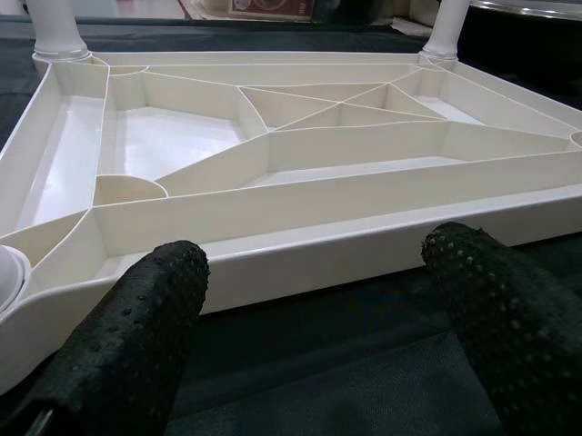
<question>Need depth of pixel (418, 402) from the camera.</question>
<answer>Roughly 14.3 centimeters.</answer>
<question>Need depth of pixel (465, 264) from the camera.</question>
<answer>Roughly 8.2 centimeters.</answer>
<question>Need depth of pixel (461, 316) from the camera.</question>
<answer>Roughly 8.3 centimeters.</answer>
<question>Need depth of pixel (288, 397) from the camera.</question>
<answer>Roughly 14.0 centimeters.</answer>
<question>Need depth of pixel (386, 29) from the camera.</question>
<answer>Roughly 80.2 centimeters.</answer>
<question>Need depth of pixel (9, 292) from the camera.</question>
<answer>Roughly 11.5 centimeters.</answer>
